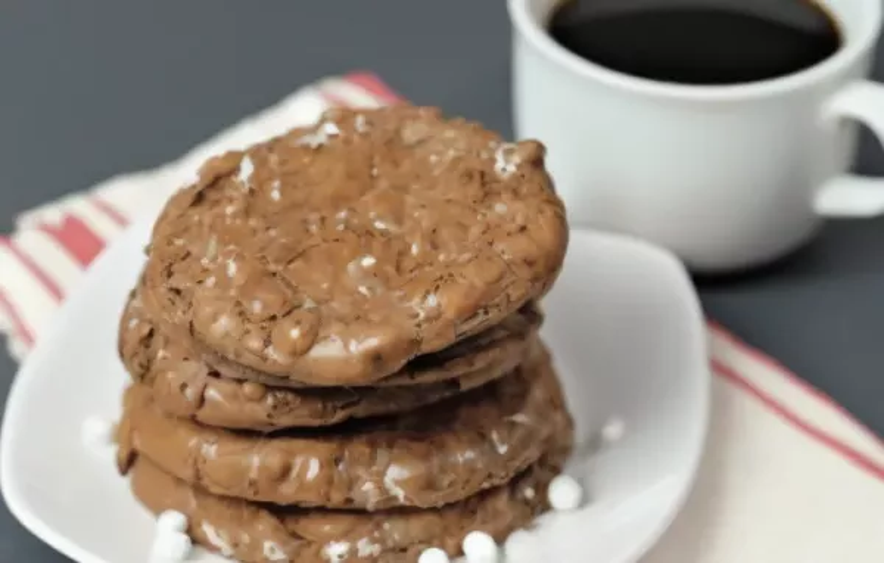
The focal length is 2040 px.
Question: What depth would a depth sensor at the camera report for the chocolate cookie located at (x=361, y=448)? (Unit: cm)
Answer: Roughly 40.6 cm from the viewpoint.

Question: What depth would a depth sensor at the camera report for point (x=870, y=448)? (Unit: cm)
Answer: Roughly 45.5 cm from the viewpoint.

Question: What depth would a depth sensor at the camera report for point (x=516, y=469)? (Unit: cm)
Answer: Roughly 41.7 cm from the viewpoint.

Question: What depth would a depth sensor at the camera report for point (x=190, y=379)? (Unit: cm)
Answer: Roughly 40.6 cm from the viewpoint.

